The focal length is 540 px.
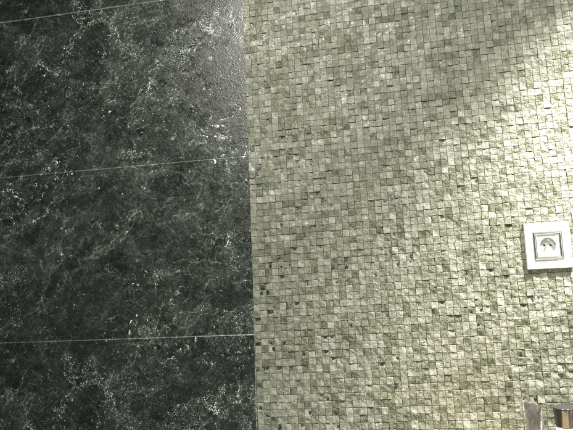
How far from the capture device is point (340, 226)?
1.61m

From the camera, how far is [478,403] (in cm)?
144

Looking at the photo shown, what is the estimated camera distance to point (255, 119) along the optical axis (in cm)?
173

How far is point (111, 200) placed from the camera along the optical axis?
6.06ft

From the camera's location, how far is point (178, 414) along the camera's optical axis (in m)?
1.70

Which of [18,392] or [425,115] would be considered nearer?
[425,115]

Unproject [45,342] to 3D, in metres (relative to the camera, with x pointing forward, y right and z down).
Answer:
(1.86, -0.77, 0.41)

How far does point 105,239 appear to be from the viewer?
6.04 feet

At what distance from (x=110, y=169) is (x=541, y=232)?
1366mm

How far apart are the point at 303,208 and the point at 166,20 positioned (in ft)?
2.65

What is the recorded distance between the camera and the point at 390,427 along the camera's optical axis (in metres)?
1.50

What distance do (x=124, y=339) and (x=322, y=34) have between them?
1143mm

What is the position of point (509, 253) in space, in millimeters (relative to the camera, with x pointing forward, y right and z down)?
(1455, 627, 111)

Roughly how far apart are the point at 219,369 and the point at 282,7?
1.15 meters

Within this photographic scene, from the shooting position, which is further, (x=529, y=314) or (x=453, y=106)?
(x=453, y=106)

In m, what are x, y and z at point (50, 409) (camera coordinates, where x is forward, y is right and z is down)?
(1.83, -0.73, 0.61)

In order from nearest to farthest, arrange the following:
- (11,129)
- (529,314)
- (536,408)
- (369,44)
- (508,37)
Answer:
(536,408), (529,314), (508,37), (369,44), (11,129)

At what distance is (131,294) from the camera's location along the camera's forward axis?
1.79m

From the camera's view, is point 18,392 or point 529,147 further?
point 18,392

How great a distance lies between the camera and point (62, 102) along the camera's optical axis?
76.6 inches

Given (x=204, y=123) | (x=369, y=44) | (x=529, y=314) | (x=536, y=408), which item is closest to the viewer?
(x=536, y=408)

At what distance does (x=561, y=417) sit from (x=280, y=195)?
972 millimetres

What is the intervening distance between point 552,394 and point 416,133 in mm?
822
